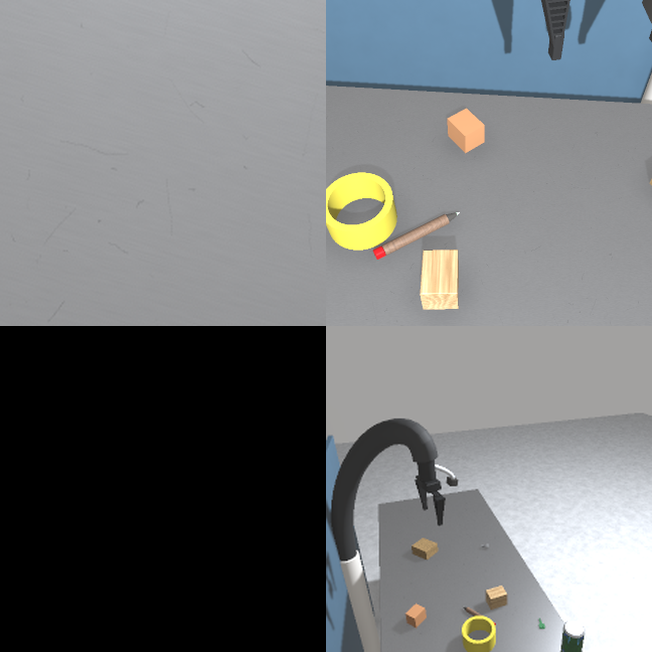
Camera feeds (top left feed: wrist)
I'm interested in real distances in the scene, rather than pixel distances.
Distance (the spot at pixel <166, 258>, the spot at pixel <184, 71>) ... 89 millimeters
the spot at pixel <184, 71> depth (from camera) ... 359 millimeters
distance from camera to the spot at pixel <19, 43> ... 354 millimeters
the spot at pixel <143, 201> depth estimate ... 373 millimeters
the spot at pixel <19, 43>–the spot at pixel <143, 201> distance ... 91 millimeters
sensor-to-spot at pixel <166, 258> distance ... 380 millimeters
